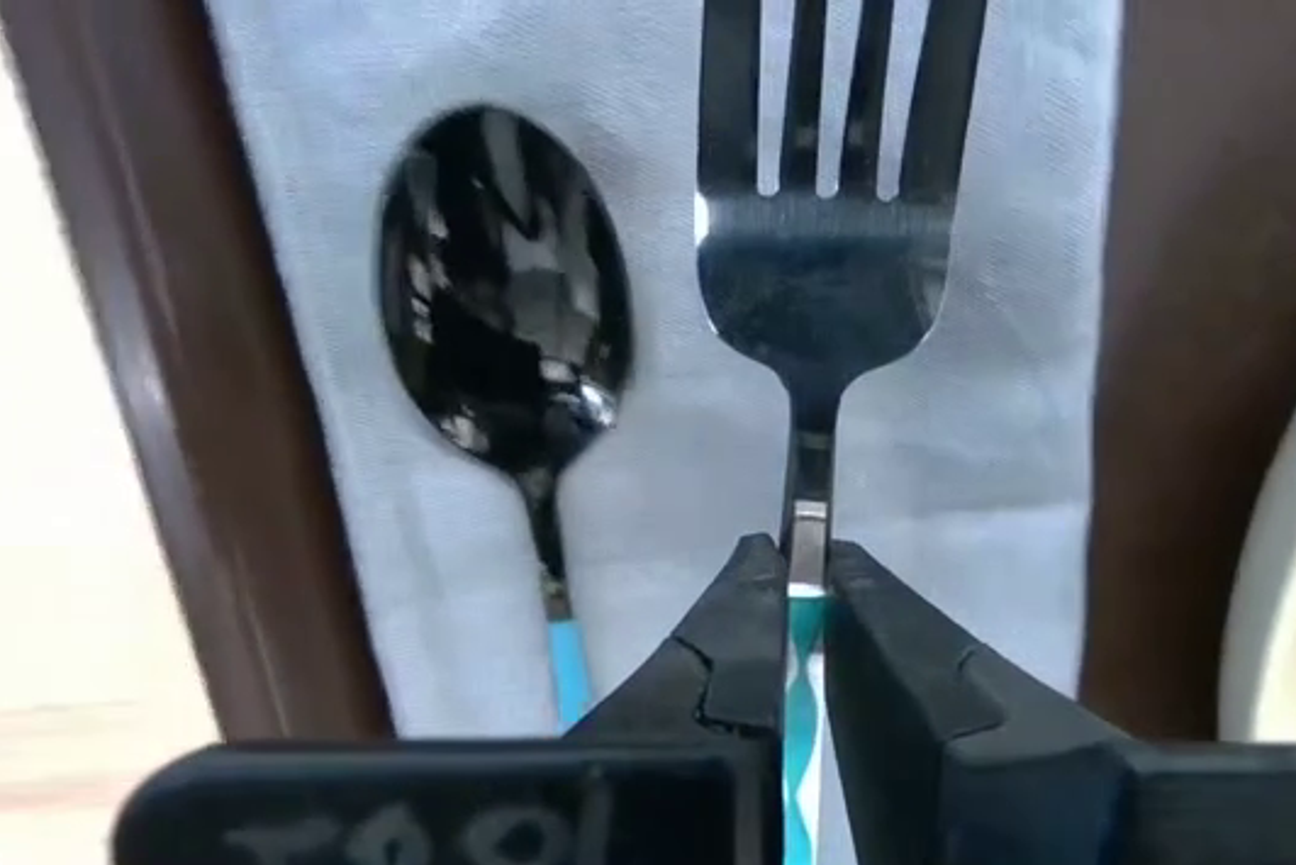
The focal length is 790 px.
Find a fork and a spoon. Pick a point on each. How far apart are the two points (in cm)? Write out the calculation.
Fork: at (817, 259), depth ≈ 9.7 cm
Spoon: at (503, 264), depth ≈ 10.6 cm
Gap across the image ≈ 4.1 cm
Depth gap = 10.6 - 9.7 = 0.9 cm
Straight-line distance = sqrt(gap across the image^2 + depth gap^2) = sqrt(4.1^2 + 0.9^2) = 4.2 cm
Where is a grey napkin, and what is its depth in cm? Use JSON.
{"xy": [963, 464], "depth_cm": 12.8}
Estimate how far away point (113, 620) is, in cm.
13.5
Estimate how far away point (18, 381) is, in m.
0.121
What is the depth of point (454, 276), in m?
0.106
